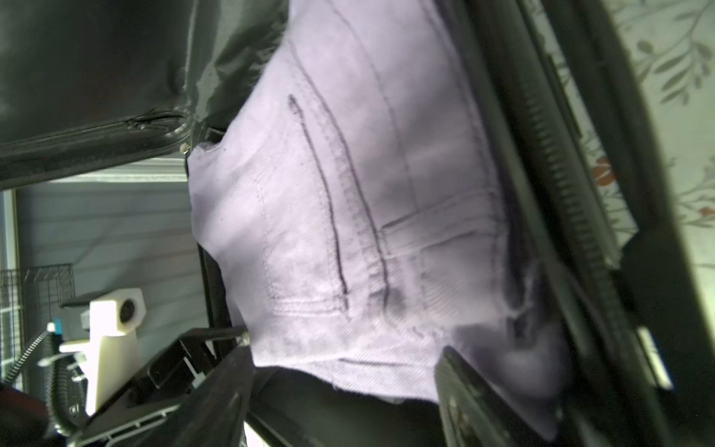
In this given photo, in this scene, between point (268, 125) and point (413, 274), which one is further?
point (268, 125)

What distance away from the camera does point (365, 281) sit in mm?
124

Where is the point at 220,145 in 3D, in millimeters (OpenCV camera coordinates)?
(-130, -70, 262)

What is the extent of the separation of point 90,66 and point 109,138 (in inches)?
3.87

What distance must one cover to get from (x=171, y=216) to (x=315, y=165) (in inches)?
29.15

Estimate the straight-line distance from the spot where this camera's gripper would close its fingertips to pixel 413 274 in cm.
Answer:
4.2

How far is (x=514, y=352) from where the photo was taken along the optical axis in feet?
0.25

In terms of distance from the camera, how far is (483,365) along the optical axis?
0.09m

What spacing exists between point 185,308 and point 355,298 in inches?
28.14

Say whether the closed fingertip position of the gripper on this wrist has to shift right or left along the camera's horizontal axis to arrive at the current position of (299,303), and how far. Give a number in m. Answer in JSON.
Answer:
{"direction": "left", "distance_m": 0.030}

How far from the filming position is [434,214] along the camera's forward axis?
9.4cm

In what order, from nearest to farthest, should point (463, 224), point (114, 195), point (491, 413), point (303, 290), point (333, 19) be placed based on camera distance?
point (491, 413) < point (463, 224) < point (333, 19) < point (303, 290) < point (114, 195)

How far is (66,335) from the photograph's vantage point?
207mm

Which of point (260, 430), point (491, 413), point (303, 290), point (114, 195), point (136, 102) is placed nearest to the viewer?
point (491, 413)

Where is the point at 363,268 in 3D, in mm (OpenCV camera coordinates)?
(9, 23, 126)

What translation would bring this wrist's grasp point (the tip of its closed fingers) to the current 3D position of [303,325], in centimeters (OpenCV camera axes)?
(-2.7, 1.6, 7.2)

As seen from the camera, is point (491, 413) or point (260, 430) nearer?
point (491, 413)

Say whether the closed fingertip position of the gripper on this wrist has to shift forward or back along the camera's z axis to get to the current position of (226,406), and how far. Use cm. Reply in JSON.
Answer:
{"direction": "back", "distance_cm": 2.2}

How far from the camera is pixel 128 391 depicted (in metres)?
0.22

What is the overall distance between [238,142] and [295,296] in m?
0.14

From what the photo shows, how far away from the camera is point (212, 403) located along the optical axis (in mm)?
65

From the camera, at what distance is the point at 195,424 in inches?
2.34

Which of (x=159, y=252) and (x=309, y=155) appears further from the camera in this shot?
(x=159, y=252)

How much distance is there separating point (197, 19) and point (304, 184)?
18.3 centimetres

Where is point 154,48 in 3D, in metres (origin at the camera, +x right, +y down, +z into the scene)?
(-0.172, -0.143, 0.226)

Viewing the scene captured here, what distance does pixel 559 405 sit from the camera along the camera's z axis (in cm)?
7.1

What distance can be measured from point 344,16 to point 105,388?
309mm
